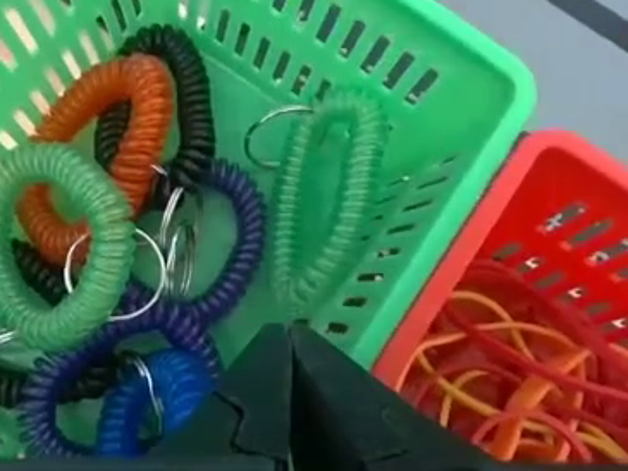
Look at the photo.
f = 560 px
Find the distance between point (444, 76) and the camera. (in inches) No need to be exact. 5 in
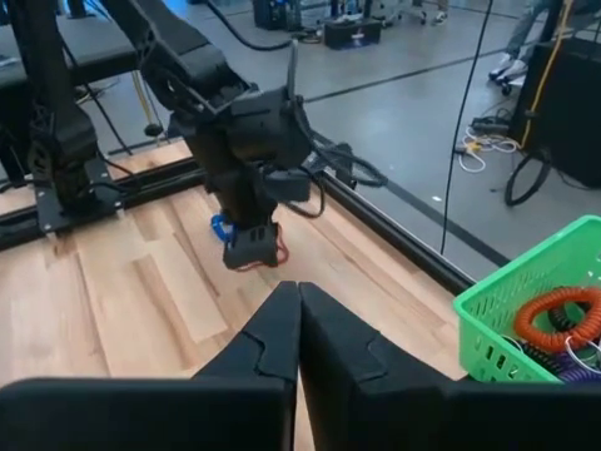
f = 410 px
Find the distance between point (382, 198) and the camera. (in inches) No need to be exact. 83 in
